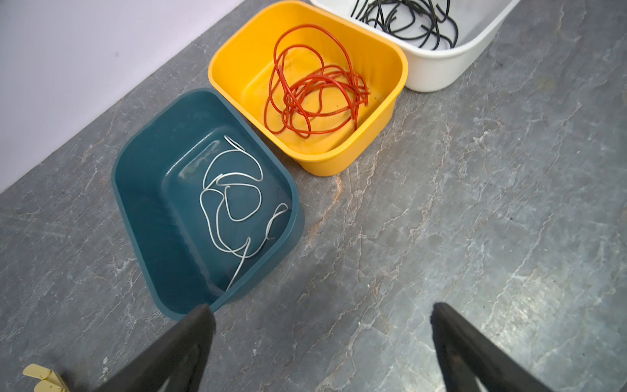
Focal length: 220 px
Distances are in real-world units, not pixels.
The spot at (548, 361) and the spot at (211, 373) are 12.1 inches apart.
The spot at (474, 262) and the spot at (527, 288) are 1.7 inches apart.
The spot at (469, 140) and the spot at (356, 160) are 5.1 inches apart.
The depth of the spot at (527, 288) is 7.7 inches.
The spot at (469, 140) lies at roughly 10.0 inches from the camera.
